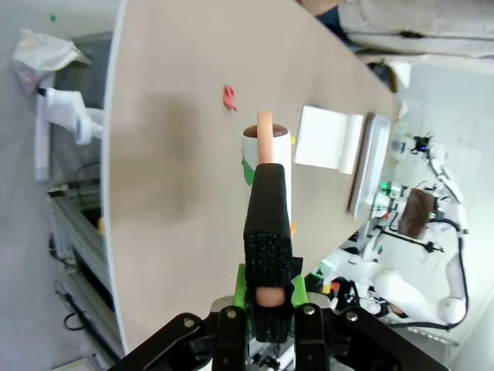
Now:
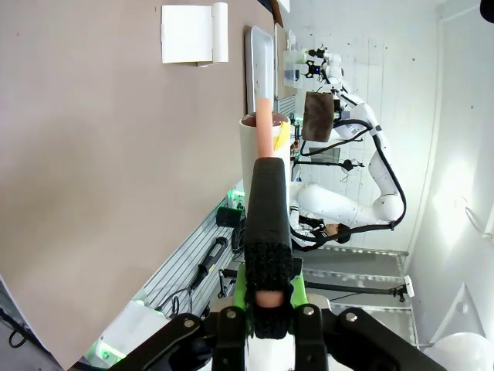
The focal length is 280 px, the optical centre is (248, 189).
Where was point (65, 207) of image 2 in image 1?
[188, 282]
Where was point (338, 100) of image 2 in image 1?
[437, 198]
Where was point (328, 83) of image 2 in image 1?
[431, 165]
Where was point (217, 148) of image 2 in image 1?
[317, 232]
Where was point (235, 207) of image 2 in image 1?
[314, 273]
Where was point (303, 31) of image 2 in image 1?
[416, 100]
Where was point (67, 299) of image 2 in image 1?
hidden
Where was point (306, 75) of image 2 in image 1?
[412, 150]
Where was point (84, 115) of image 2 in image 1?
[222, 212]
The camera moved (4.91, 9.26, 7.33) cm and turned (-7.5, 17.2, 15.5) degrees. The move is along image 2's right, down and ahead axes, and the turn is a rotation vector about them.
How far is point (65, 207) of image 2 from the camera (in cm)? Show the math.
In image 1: (188, 282)
Lens distortion: too large to triangulate
Depth ~ 26.8 cm
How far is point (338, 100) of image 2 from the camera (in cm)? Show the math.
In image 1: (437, 198)
Lens distortion: too large to triangulate
Depth ~ 101.1 cm
